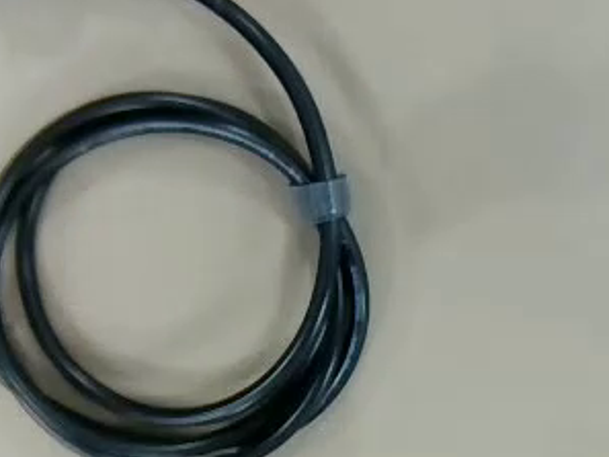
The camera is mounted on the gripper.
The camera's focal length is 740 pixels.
Looking through the camera, the spot at pixel [431, 382] is about 25.0 centimetres away.
As the crow flies, the spot at pixel [163, 187] to the spot at pixel [431, 382] is 11.3 centimetres.
From the viewpoint of this photo, the spot at pixel [480, 173] is 24.3 centimetres away.
